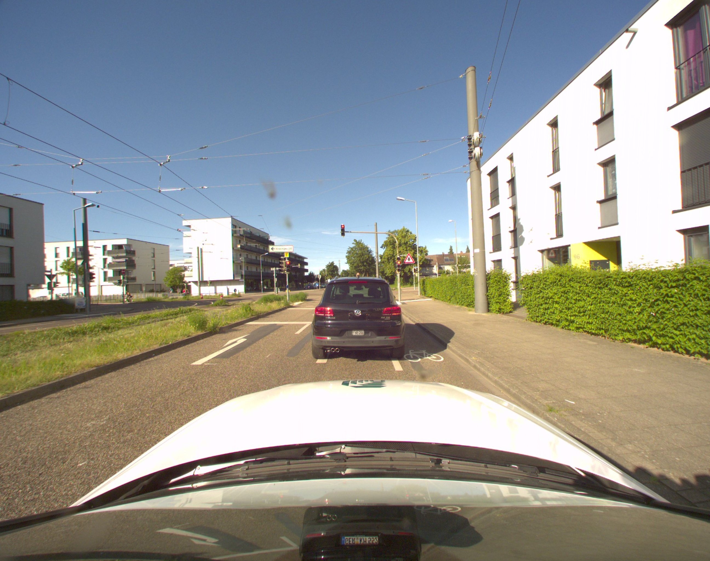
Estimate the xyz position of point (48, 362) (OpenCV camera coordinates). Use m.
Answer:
(-6.25, 1.66, 5.34)

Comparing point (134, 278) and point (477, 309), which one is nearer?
point (477, 309)

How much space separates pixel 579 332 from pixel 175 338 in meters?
9.98

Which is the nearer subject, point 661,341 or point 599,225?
point 661,341

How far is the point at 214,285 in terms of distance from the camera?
58.7 meters

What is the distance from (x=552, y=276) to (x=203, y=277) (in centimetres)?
6323

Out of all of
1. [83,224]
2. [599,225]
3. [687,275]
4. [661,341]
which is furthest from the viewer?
[83,224]

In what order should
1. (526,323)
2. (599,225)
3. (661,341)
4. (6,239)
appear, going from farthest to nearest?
(6,239) → (599,225) → (526,323) → (661,341)

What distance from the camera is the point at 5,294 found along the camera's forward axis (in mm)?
19771

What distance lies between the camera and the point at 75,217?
855 inches

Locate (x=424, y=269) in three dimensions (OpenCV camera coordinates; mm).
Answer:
(17403, -2402, 71182)

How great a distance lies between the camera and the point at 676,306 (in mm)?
4395

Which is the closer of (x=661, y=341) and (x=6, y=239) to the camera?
(x=661, y=341)

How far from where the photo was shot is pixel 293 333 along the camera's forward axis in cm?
795

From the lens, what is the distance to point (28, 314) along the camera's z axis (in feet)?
58.3

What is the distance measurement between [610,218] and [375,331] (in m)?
10.0

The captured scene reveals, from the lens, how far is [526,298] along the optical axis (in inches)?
326

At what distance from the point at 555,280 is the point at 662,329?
258 centimetres

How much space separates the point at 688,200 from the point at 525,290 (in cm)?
453

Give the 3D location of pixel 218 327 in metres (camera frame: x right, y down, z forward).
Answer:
(-4.50, 1.53, 8.46)

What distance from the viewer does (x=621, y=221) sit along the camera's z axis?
8.81 m

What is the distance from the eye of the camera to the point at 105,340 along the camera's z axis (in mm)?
8056

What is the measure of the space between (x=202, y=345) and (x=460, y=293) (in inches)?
459
